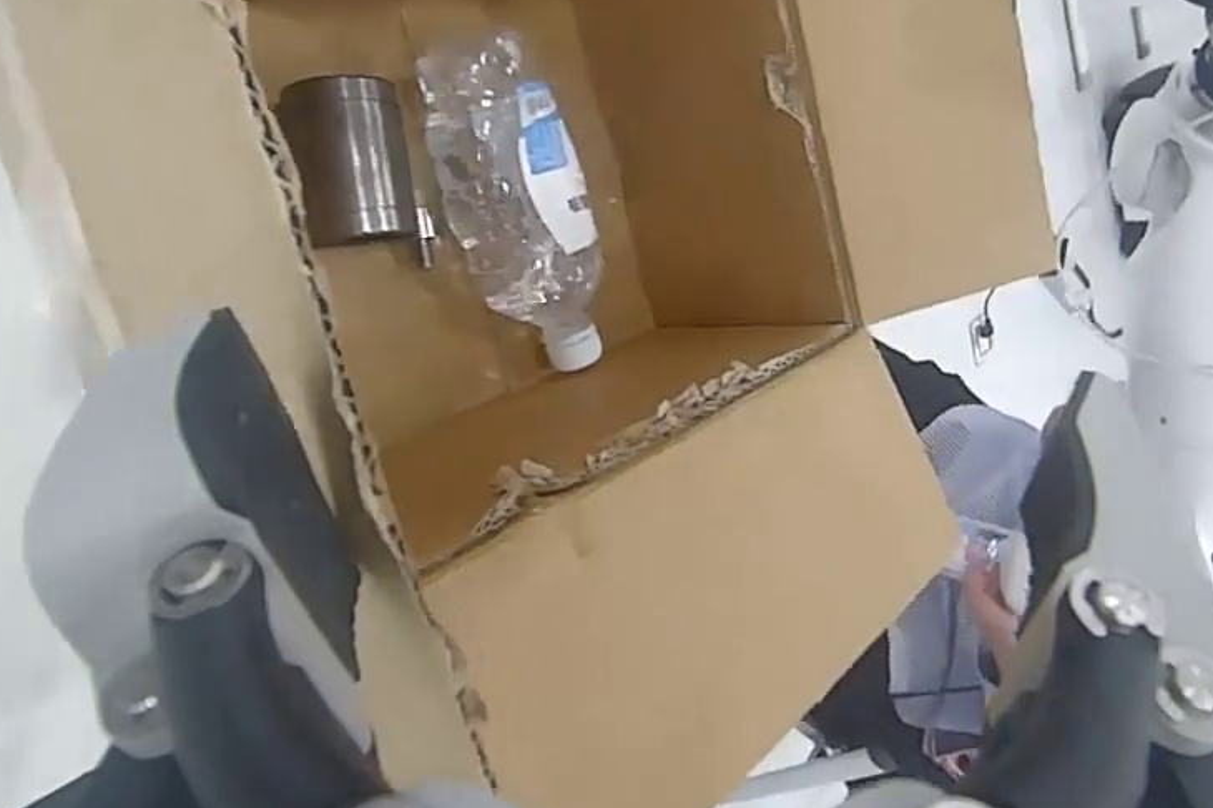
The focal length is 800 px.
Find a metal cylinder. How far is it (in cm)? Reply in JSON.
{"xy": [343, 127], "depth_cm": 34.8}
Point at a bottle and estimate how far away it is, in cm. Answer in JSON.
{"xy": [520, 218], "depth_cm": 38.0}
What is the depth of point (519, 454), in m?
0.327
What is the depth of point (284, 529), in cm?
9.1
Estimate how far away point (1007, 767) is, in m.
0.071
